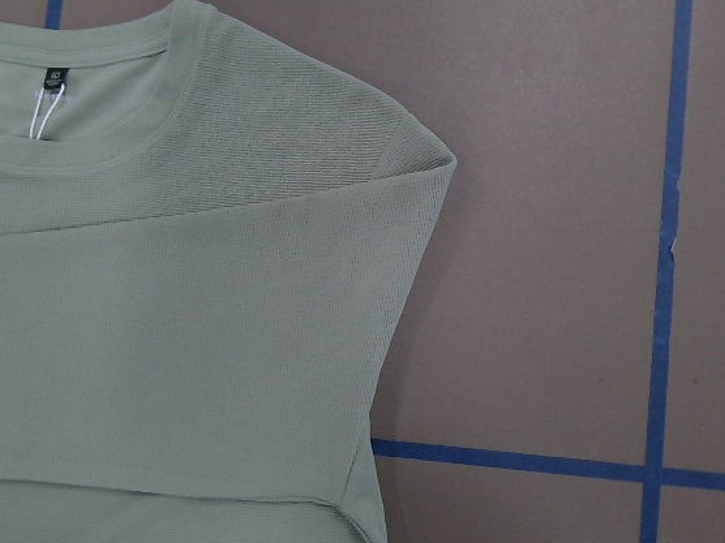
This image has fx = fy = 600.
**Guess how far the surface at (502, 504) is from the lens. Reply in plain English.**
Depth: 14 inches.

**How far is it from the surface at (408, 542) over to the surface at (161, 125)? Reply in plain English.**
I get 12 inches.

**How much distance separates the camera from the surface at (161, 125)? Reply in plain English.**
Looks like 15 inches.

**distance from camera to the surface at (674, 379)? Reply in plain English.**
I'd say 14 inches.

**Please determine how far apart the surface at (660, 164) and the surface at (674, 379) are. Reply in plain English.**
About 5 inches.

